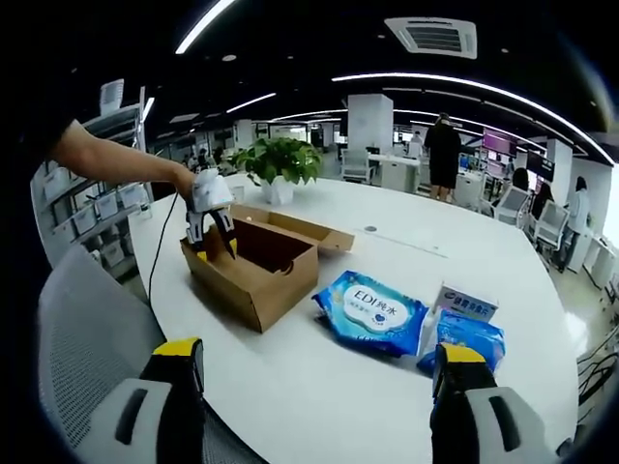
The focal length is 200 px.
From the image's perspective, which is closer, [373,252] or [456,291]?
[456,291]

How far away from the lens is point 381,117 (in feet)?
14.867

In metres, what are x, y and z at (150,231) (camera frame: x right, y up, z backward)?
(-0.754, 0.076, -0.691)

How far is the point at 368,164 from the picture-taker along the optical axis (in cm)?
314.0

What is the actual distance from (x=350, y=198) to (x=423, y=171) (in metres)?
2.550

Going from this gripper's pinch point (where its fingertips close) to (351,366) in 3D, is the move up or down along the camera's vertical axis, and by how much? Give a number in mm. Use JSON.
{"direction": "down", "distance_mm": 109}

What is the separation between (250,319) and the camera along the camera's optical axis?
0.294 m

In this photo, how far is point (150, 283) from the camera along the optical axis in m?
0.390

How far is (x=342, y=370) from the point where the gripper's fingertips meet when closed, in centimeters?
16.3

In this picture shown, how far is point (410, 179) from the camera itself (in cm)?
295.9

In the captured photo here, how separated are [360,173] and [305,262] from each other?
326.8 cm

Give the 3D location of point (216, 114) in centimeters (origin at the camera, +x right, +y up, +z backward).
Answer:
(-302.9, 398.0, -456.5)

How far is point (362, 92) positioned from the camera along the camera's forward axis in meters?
4.370

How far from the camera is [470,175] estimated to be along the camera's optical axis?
2.460 meters

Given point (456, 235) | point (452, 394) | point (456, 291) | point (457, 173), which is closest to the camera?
point (452, 394)

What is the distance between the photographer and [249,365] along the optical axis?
246 millimetres

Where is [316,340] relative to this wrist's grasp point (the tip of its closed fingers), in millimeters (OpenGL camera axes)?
(-13, -85, -162)

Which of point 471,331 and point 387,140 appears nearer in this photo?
point 471,331

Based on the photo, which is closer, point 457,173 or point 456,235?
point 456,235

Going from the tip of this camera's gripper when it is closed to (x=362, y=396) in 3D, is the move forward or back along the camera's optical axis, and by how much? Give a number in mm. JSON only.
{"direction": "forward", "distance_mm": 78}

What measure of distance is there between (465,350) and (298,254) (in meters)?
0.337

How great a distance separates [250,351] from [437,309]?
0.980 ft

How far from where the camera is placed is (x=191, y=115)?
404.4 centimetres

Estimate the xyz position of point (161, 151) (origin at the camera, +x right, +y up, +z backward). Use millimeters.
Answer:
(-4624, 2861, -4189)

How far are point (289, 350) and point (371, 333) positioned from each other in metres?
0.122

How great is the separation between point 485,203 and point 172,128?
740.1cm

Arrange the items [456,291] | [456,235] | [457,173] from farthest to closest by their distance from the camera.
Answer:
[457,173], [456,235], [456,291]
